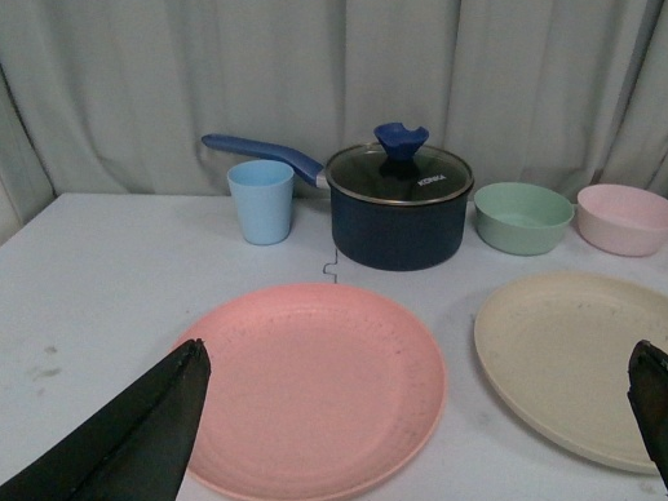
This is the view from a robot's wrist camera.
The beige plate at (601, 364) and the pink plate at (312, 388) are 252 millimetres apart.
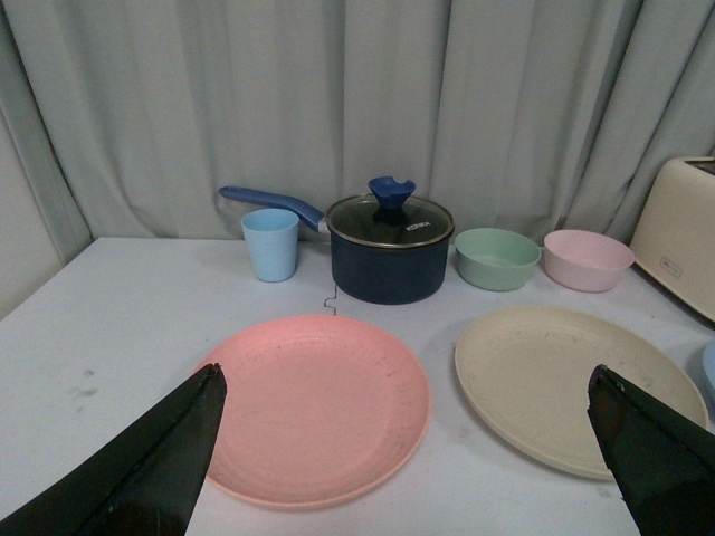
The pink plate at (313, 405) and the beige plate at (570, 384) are 259 millimetres apart.
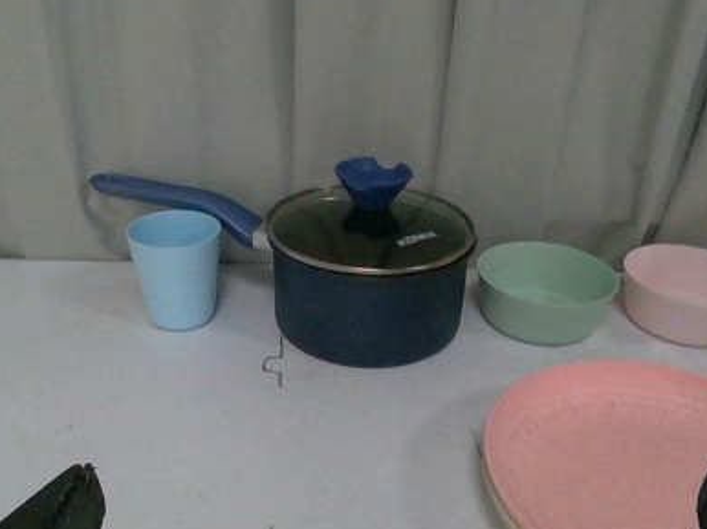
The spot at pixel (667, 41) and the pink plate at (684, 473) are 346 millimetres apart.
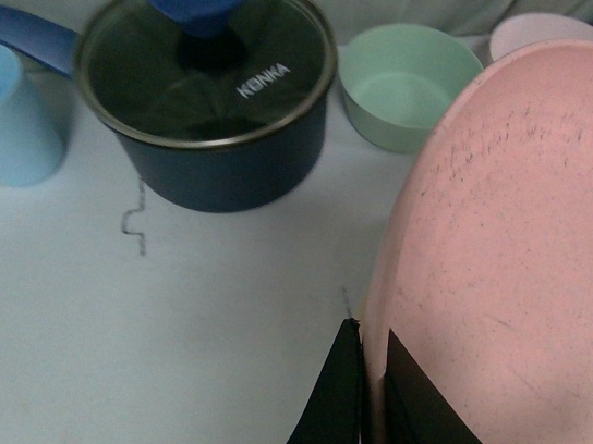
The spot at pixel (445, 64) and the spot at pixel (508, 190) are 267 millimetres apart.
